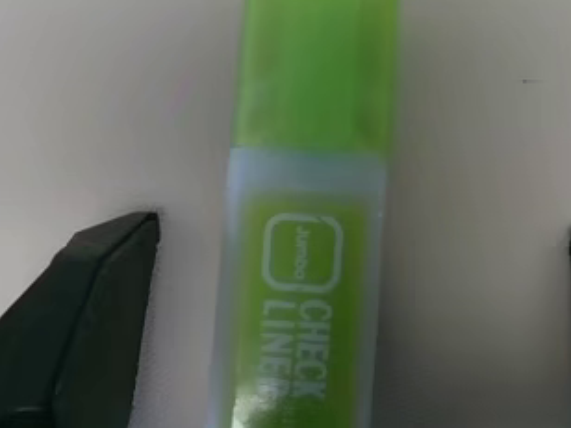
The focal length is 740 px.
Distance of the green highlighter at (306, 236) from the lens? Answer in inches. 4.2
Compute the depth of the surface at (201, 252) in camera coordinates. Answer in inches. 5.0
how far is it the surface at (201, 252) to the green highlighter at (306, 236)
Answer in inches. 1.1
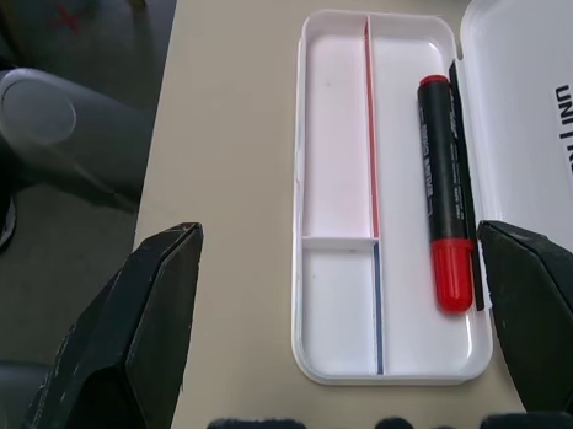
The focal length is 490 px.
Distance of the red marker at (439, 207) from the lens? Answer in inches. 9.1
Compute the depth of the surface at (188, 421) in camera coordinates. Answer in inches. 8.0
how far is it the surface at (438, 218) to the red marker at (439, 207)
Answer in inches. 0.2
